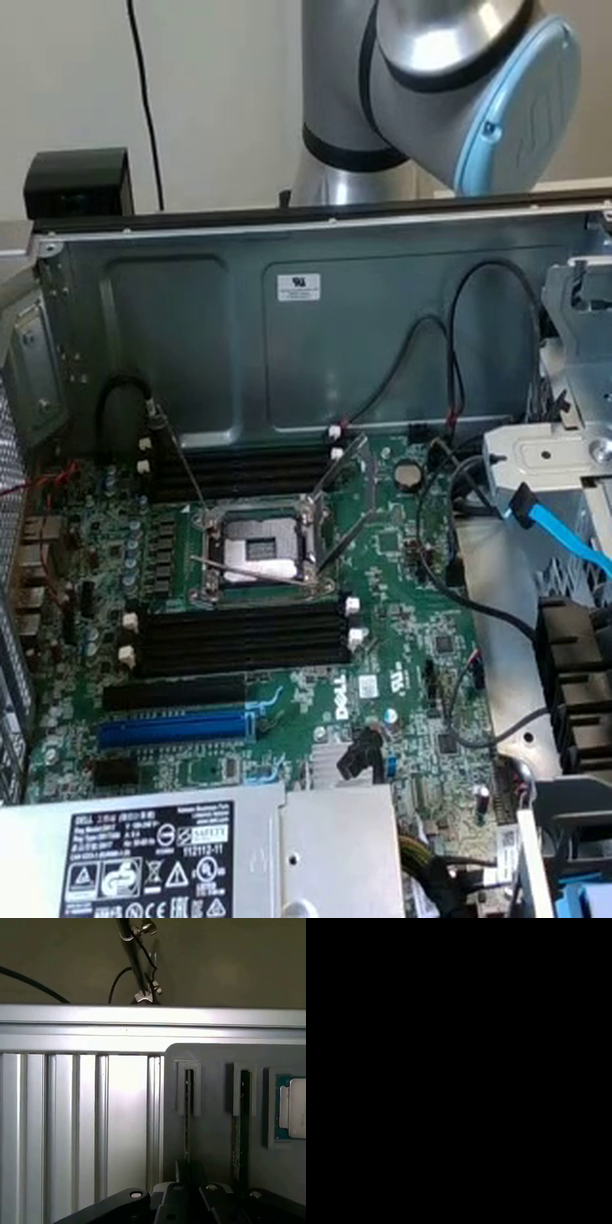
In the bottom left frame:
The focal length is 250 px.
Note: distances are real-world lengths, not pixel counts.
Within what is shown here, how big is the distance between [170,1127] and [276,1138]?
0.076 metres

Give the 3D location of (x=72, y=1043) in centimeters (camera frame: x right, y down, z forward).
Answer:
(-6.1, -2.1, 19.5)

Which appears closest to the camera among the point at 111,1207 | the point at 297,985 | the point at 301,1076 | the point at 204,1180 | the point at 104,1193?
the point at 111,1207

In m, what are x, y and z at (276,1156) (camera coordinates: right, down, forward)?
(0.092, 0.064, 0.179)

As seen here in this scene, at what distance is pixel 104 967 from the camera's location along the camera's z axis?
105.7 cm

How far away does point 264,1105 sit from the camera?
6.97 inches

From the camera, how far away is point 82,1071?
19.6 centimetres

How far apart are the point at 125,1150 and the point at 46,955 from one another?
1114 mm

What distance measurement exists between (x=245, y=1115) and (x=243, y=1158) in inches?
1.25

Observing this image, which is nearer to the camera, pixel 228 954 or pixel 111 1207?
pixel 111 1207

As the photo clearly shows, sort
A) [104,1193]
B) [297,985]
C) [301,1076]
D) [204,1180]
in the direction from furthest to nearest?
[297,985] → [104,1193] → [301,1076] → [204,1180]

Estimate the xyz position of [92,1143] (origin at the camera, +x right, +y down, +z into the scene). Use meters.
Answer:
(-0.046, 0.056, 0.195)

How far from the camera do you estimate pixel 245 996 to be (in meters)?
1.030

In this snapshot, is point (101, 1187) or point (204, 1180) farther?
point (101, 1187)

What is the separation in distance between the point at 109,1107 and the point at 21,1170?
0.270 ft

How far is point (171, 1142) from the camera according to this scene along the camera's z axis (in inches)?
7.22

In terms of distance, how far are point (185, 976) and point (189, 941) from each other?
5.87 inches

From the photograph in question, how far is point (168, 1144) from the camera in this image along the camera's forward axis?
0.603 feet

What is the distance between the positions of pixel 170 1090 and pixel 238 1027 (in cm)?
7.2

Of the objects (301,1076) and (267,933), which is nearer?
(301,1076)

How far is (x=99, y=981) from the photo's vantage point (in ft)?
3.464

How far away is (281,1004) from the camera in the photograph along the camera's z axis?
102.3cm

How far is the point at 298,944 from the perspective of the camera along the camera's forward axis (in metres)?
1.030
